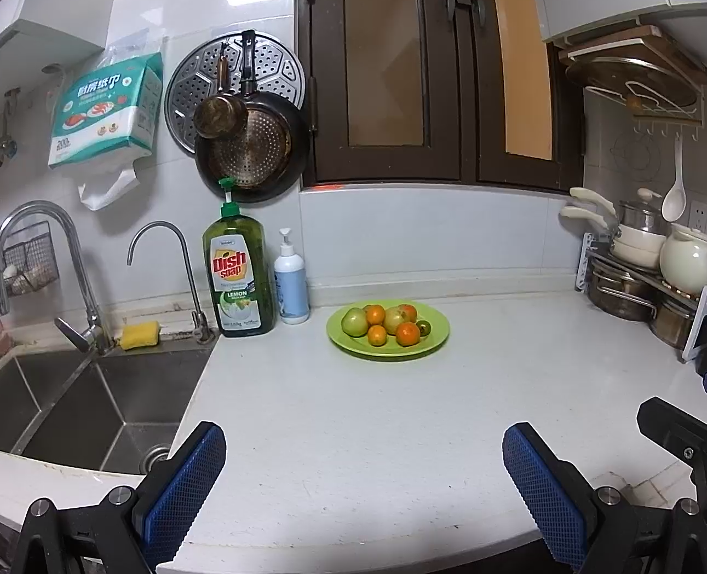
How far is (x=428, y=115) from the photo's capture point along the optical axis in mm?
697

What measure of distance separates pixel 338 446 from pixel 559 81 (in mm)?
1006

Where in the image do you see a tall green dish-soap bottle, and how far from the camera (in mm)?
[240,280], 576 mm

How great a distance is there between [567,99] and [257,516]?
110.0 centimetres

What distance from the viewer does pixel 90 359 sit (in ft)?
1.903

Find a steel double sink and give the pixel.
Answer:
(67,412)

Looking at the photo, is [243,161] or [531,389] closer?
[531,389]

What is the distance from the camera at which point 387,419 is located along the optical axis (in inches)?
15.55

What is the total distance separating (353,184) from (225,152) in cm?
28.5

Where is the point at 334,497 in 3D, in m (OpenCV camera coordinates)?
(-0.021, 0.207, 0.285)

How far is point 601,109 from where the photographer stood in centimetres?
63.1

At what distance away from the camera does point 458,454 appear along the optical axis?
328 mm

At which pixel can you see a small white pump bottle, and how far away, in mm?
[292, 280], 624 mm

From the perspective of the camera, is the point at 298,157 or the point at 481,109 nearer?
the point at 298,157

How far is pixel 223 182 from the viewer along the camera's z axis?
54.5 centimetres

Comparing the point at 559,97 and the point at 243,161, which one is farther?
the point at 559,97

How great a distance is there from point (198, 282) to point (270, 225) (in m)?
0.209

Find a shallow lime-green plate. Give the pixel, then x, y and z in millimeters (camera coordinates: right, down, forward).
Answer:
(437,335), at (145, 83, 564)

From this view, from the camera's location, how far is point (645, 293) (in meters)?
0.573

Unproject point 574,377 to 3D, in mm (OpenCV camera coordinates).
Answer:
(354, 135, 440)

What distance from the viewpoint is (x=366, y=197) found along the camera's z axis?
0.681m

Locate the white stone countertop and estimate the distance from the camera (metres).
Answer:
(368, 450), 0.347 metres
